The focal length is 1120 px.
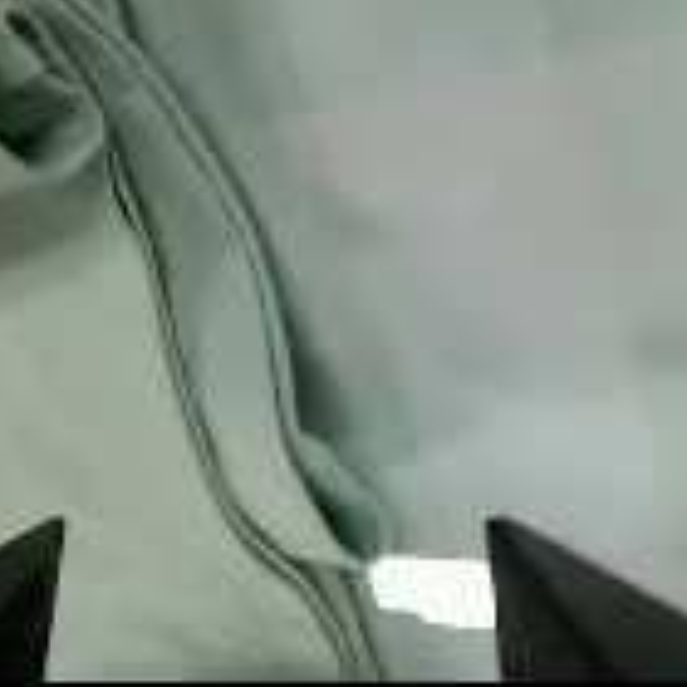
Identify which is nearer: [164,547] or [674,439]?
[674,439]

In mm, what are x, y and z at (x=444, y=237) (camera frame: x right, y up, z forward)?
(16, 17, 185)

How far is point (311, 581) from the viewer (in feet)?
0.782

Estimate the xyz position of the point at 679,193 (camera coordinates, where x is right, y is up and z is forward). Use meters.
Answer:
(0.047, 0.021, 0.162)

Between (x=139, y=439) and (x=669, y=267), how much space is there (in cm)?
12.2

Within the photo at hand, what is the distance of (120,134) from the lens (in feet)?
0.675

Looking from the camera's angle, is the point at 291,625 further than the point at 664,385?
Yes

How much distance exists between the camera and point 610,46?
0.514ft

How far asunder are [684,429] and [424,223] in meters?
0.052

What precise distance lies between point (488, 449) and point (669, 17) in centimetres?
7.9

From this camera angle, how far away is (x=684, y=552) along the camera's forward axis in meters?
0.187

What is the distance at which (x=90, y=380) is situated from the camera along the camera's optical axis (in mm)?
241

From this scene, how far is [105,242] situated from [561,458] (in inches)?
3.77

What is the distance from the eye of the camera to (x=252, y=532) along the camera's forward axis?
235mm

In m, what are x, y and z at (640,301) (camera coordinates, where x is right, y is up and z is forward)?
(0.045, 0.006, 0.173)

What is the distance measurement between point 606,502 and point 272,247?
0.239 feet

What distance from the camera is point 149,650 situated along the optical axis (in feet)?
0.900

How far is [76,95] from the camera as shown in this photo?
200 mm

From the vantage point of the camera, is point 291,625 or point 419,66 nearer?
point 419,66

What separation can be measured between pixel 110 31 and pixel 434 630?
132mm

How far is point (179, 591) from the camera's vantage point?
25.8 cm
